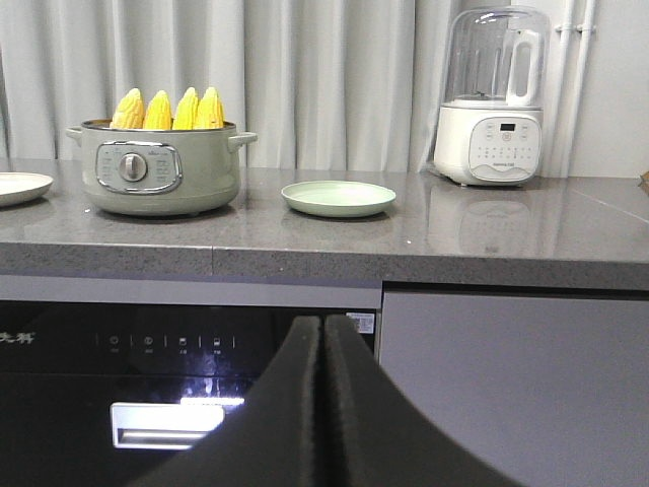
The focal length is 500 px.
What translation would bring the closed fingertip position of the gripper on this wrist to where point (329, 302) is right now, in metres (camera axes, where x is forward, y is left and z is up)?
(0.568, -0.005, -0.072)

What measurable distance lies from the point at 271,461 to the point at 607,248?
75.7 centimetres

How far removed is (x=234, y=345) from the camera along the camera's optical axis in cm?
70.7

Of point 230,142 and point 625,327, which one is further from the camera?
point 230,142

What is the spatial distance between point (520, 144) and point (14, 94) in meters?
1.176

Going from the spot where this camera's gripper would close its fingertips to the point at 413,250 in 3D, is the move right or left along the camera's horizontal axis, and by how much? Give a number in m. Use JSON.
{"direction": "right", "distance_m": 0.118}

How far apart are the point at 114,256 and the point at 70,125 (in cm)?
72.2

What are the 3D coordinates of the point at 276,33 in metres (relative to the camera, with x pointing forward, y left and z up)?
(1.188, 0.115, 0.458)

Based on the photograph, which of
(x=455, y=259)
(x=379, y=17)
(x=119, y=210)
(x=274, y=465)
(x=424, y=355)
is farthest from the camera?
(x=379, y=17)

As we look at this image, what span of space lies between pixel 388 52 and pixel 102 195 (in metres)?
0.732

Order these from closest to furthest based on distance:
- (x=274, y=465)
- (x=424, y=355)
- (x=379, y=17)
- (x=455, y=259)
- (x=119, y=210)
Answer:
1. (x=274, y=465)
2. (x=455, y=259)
3. (x=424, y=355)
4. (x=119, y=210)
5. (x=379, y=17)

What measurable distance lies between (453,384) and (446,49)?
781mm

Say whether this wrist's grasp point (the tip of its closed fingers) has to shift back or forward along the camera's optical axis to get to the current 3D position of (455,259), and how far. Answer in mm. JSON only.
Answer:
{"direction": "forward", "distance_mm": 538}

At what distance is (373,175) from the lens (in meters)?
1.242

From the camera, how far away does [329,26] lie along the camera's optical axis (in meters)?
1.169

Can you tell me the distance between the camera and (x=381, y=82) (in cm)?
121.1

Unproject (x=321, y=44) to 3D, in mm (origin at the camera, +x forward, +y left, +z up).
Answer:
(1189, 7, 435)

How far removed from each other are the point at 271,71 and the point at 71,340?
0.770 m

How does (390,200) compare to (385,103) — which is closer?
(390,200)

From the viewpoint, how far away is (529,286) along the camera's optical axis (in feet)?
2.206

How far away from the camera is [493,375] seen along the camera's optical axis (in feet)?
2.346

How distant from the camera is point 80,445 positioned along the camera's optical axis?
752mm

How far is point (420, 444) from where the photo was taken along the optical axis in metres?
0.069

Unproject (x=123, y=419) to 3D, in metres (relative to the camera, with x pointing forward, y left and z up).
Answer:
(0.740, 0.294, -0.278)

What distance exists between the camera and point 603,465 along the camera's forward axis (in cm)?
75.6

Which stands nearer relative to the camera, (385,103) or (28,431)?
(28,431)

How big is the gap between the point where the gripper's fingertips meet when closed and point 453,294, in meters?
0.591
